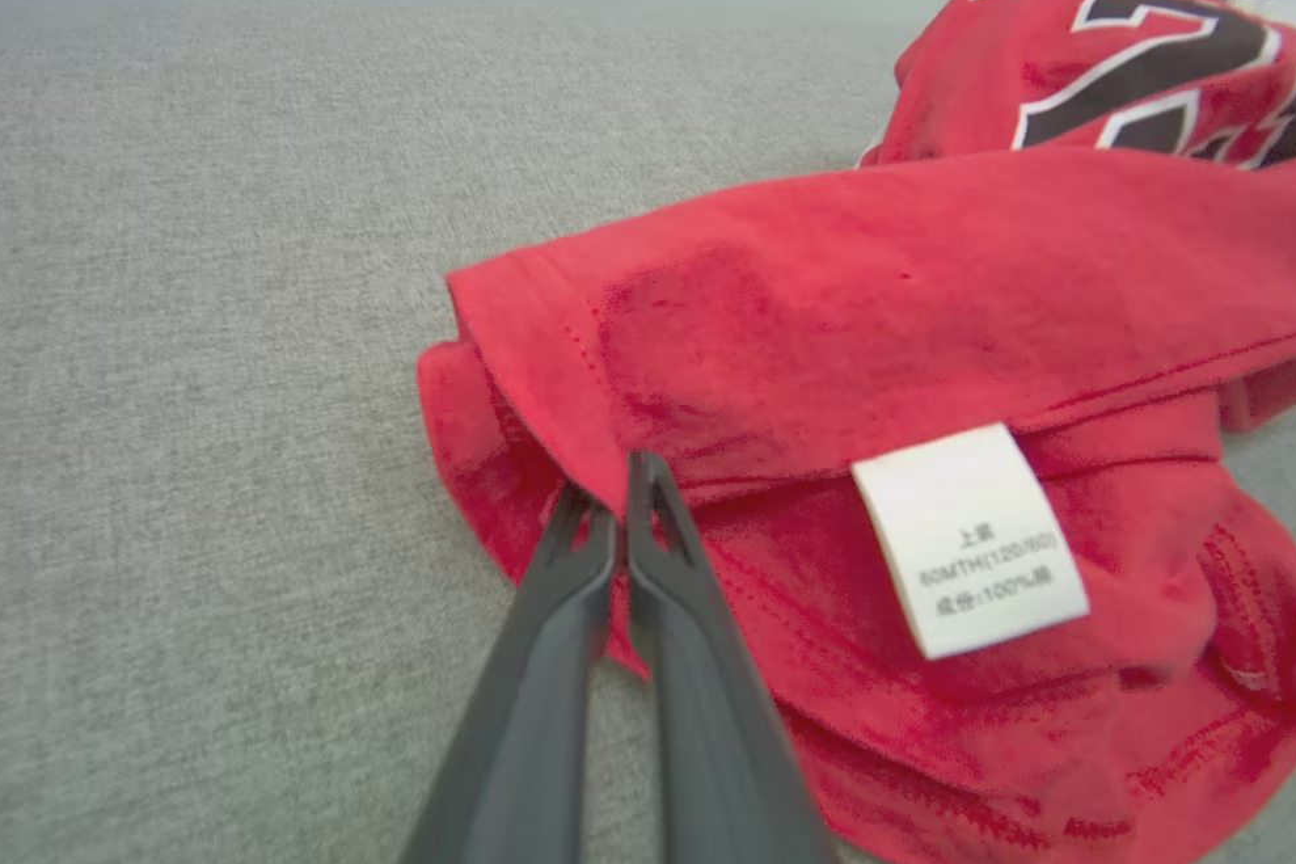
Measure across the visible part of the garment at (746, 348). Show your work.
Real span ~ 14.2 cm
Edges: (459, 270), (1231, 480)
Span in the image = sqrt((1231 - 459)**2 + (480 - 270)**2) = 800 px
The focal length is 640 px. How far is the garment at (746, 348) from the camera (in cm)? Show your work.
Distance = focal length * real span / span in the image = 640 * 14.2 / 800 = 11.4 cm
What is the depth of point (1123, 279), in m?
0.105
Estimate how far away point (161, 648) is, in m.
0.100
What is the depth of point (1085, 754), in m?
0.096
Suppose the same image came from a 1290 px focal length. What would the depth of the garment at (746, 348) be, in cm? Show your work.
Distance = focal length * real span / span in the image = 1290 * 14.2 / 800 = 22.9 cm
